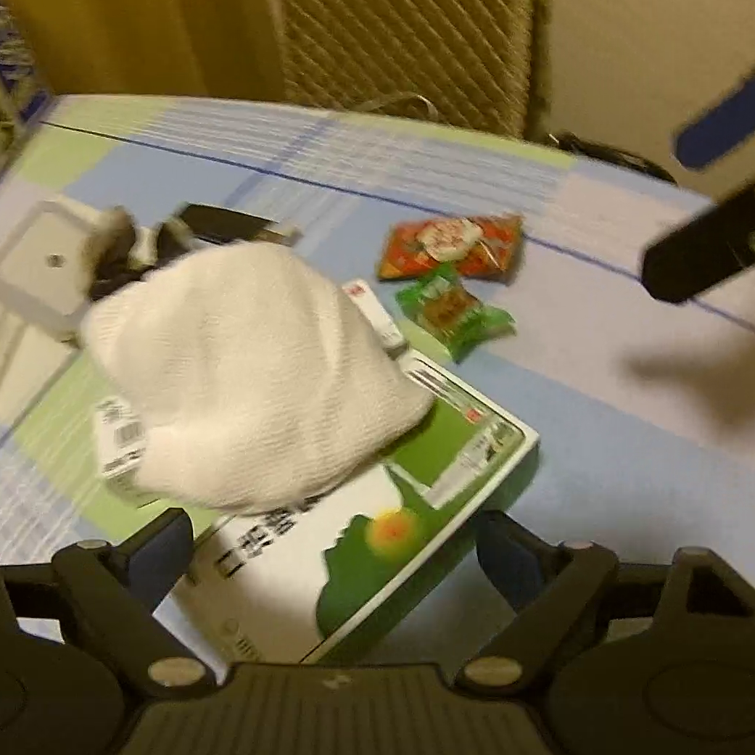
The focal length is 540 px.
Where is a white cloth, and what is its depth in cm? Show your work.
Position in the image: (255, 375)
Opposite edges: (204, 251), (307, 495)
Span in the image = √((307 - 204)² + (495 - 251)²) = 265 px
Actual span ≈ 7.9 cm
Depth = focal length × actual span / span in the image = 540 × 7.9 / 265 = 16.1 cm
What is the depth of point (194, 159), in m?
0.364
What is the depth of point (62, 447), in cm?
23.4
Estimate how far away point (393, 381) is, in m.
0.161
